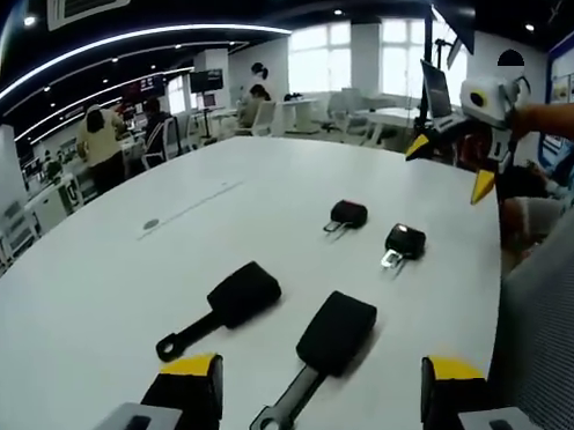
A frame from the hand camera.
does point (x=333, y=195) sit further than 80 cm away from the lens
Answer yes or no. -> No
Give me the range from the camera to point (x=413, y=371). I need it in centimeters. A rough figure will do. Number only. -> 17
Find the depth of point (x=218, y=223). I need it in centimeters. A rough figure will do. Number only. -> 44
